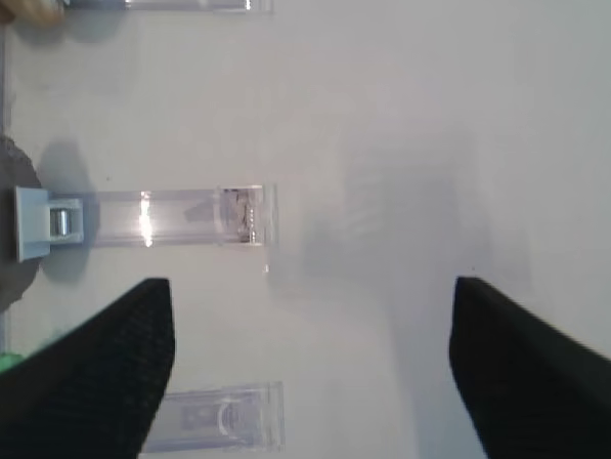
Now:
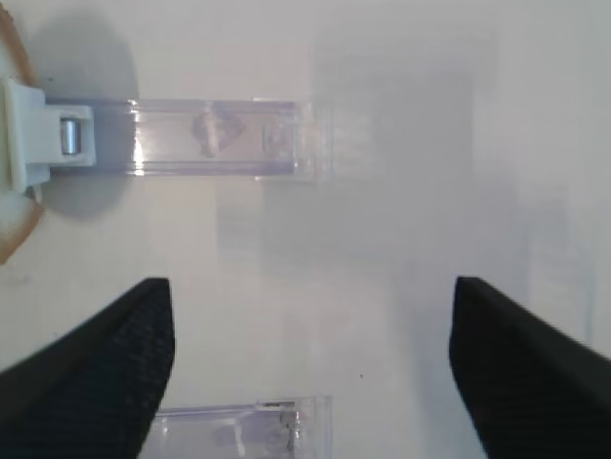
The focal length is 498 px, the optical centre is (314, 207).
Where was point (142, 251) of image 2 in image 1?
[132, 66]
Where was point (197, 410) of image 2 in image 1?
[171, 193]
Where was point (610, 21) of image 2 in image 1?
out of view
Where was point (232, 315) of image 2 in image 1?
[199, 117]
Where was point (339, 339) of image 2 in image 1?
[281, 139]
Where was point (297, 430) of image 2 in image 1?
[250, 213]
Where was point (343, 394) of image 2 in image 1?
[286, 184]
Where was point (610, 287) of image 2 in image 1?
[488, 101]
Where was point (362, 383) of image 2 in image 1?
[301, 175]
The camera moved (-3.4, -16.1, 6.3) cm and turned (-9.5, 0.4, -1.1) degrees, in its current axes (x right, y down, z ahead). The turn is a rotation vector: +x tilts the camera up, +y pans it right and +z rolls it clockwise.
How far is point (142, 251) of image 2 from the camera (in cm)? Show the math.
Same point in image 1: (132, 66)
Lens distortion: small
Corrected for the turn = (132, 66) rotated by (9.5, -0.4, 1.1) degrees = (120, -33)
Parallax in y = -33 - 251 = -284 px
Pixels from centre = -33 - 207 = -240 px
Depth = (focal length * move down - pixels from centre * move ahead) / parallax = (498 * (-16.1) - (-240) * 6.3) / (-284) = (-8017.8 - (-1512)) / (-284) = -6505.8 / (-284) = 22.9 cm
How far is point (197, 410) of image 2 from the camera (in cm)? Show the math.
Same point in image 1: (171, 193)
Lens distortion: small
Corrected for the turn = (171, 193) rotated by (9.5, -0.4, 1.1) degrees = (166, 106)
Parallax in y = 106 - 410 = -304 px
Pixels from centre = 106 - 207 = -101 px
Depth = (focal length * move down - pixels from centre * move ahead) / parallax = (498 * (-16.1) - (-101) * 6.3) / (-304) = (-8017.8 - (-636.3)) / (-304) = -7381.5 / (-304) = 24.3 cm
